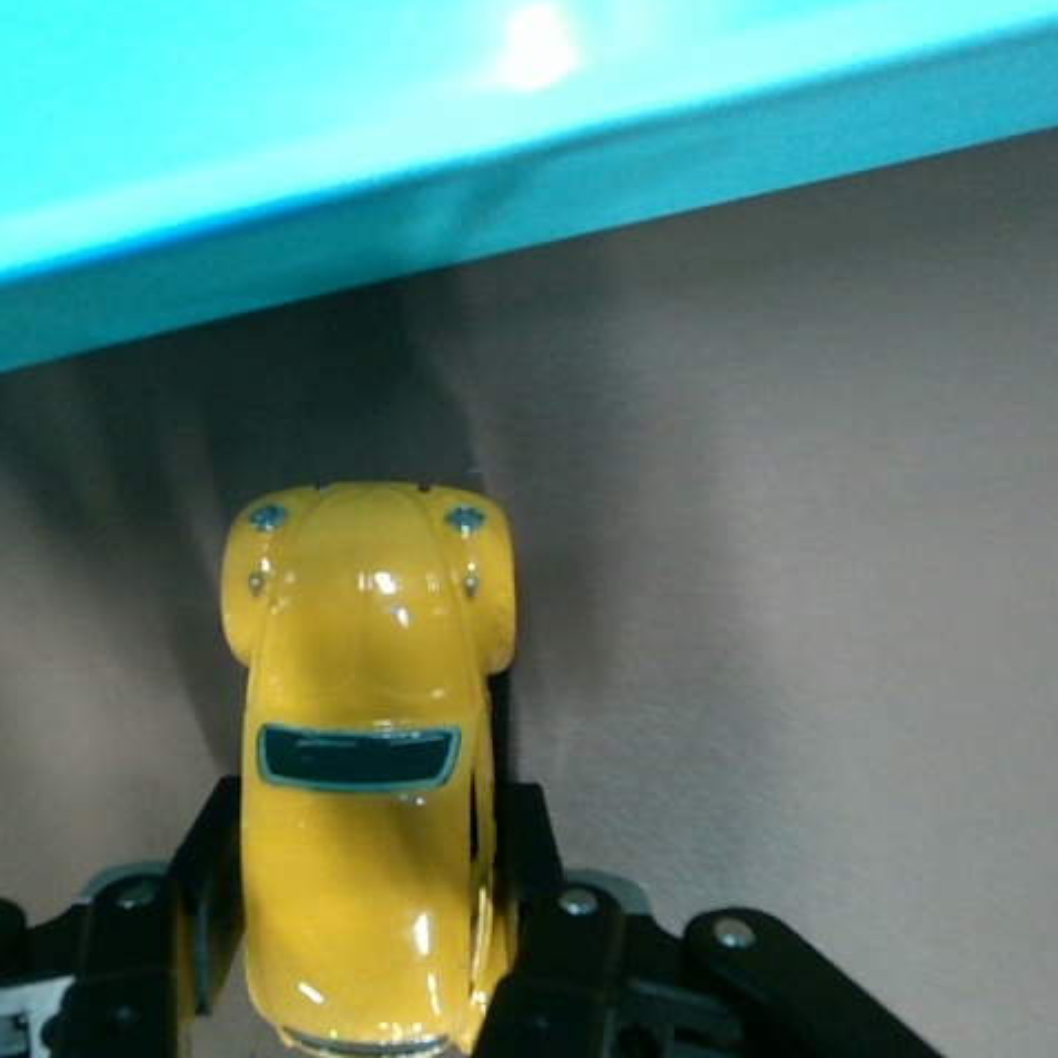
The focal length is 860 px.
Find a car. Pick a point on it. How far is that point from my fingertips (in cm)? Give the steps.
Where the fingertips would meet: at (378, 860), depth ≈ 16.4 cm
Car: at (367, 724), depth ≈ 13.6 cm
Ahead = object depth - fingertip depth = 13.6 - 16.4 = -2.8 cm
Right of the fingertips ≈ 0.0 cm
Down from the fingertips ≈ -3.2 cm
Total distance = sqrt(ahead^2 + right^2 + down^2) = sqrt((-2.8)^2 + 0.0^2 + (-3.2)^2) = 4.3 cm
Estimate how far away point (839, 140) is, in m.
0.11
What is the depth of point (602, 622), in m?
0.16
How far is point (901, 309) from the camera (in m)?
0.15
